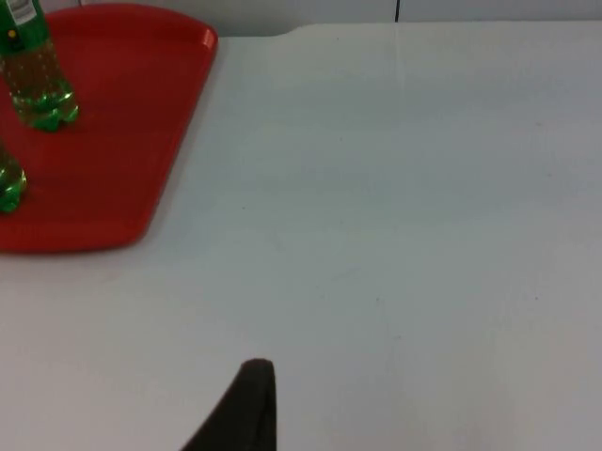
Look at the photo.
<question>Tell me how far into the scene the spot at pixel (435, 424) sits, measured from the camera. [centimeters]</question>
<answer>Approximately 39.0 cm.</answer>
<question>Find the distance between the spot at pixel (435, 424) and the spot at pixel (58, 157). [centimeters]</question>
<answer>Approximately 42.9 cm.</answer>
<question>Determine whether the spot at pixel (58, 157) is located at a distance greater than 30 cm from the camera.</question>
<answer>Yes.</answer>
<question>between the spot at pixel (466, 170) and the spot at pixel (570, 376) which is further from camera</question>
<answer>The spot at pixel (466, 170).</answer>
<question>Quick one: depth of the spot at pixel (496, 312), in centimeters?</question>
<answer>Approximately 44.5 cm.</answer>
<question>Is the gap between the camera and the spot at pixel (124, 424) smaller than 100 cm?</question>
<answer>Yes.</answer>
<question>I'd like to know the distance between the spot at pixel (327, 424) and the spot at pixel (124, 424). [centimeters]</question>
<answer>Approximately 13.9 cm.</answer>
